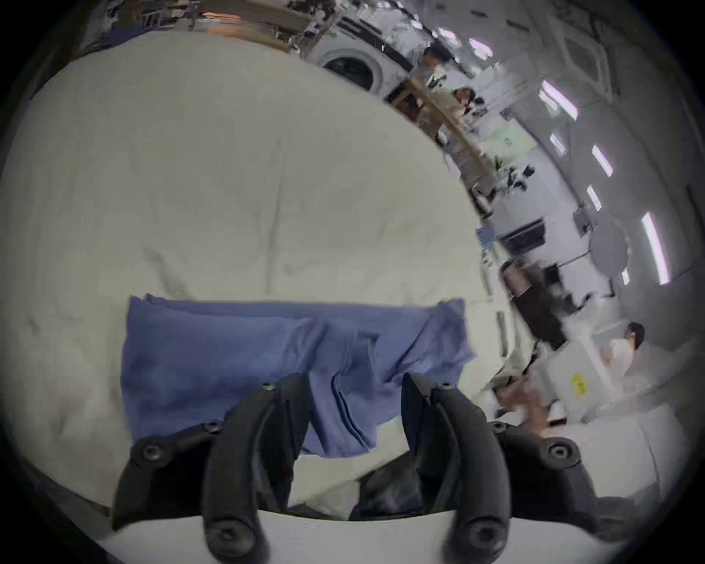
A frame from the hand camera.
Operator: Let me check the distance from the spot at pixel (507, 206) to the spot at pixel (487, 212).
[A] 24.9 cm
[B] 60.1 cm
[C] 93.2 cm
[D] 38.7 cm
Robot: [C] 93.2 cm
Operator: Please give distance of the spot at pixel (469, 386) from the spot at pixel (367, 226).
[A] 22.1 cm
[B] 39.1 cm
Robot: [B] 39.1 cm
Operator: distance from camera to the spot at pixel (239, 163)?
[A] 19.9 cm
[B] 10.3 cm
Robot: [A] 19.9 cm
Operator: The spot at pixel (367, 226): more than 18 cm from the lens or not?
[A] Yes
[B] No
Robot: [A] Yes
